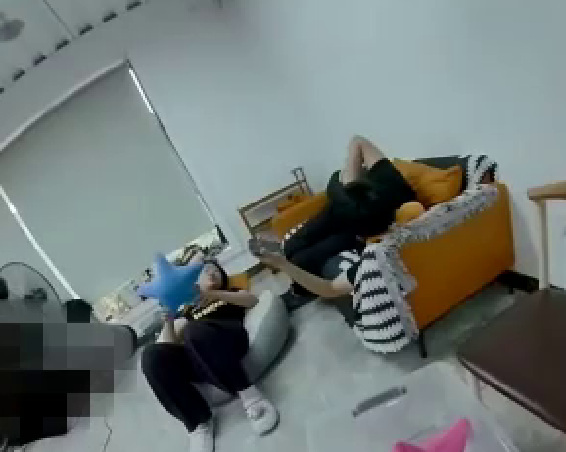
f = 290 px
### What is the depth value of point (474, 290), in centimetres?
approximately 104.1 cm

### Determine whether point (326, 249) or point (259, 267) is closer to the camera.
point (326, 249)

### From where the camera stands, is point (318, 227) or point (514, 257) closer?
point (514, 257)

